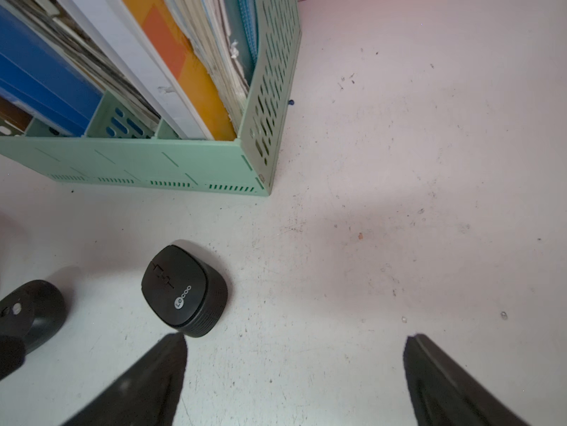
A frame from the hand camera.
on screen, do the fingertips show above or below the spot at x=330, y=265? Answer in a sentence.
The fingertips appear below the spot at x=330, y=265 in the photo.
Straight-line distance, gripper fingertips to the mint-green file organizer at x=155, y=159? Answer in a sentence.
The gap between the jaw tips and the mint-green file organizer at x=155, y=159 is about 224 mm.
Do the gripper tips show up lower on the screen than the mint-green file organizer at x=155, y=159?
Yes.
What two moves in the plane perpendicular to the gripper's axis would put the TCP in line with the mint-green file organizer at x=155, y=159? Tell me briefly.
Move 145 mm left and 27 mm up.
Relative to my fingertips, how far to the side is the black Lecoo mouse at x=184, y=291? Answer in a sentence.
The lateral move that lines the hand up with the black Lecoo mouse at x=184, y=291 is 107 mm left.
